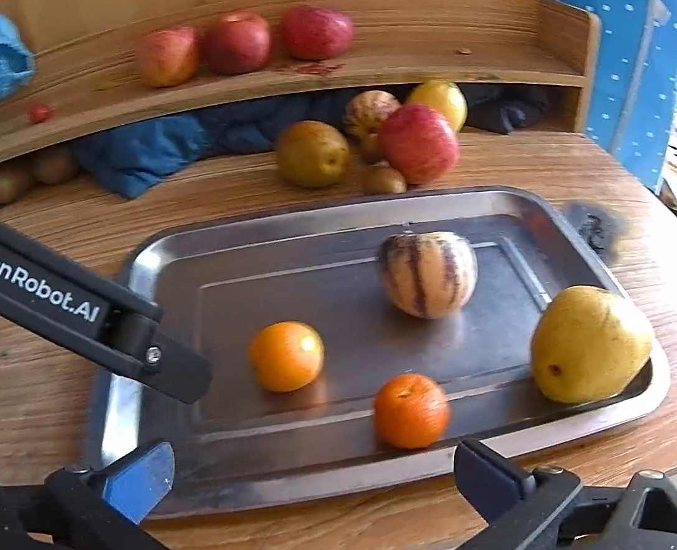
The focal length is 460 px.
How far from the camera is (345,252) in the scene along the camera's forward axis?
0.30 metres

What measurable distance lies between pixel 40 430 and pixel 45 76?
0.40m

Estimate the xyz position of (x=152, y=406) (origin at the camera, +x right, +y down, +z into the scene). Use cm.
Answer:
(-9.4, 6.5, 21.6)

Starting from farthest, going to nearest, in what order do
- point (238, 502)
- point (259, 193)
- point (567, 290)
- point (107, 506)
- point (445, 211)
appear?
point (259, 193) → point (445, 211) → point (567, 290) → point (238, 502) → point (107, 506)

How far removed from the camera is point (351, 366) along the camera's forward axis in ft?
0.76

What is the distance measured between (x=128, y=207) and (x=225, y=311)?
0.17 m

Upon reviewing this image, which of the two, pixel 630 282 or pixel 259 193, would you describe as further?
pixel 259 193

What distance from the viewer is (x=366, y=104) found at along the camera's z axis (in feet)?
1.26

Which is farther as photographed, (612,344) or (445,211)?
(445,211)

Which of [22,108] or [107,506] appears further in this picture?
[22,108]

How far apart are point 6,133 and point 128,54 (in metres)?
0.16

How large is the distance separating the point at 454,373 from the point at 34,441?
0.743 feet

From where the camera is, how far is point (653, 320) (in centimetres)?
24.3

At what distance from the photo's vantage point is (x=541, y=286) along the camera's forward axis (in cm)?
26.9

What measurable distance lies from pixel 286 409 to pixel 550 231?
0.21m

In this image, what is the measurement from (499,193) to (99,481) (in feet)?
1.02

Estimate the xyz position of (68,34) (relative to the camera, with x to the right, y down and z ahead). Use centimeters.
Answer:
(-29.2, -28.0, 40.3)

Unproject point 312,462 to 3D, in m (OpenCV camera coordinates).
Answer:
(-0.011, 0.082, 0.192)

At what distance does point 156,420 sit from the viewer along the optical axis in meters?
0.21

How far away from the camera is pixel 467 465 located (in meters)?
0.12

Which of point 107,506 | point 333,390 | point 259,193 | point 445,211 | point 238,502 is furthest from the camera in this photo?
point 259,193

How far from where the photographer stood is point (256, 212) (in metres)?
0.32

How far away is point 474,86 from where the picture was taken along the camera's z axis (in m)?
0.42
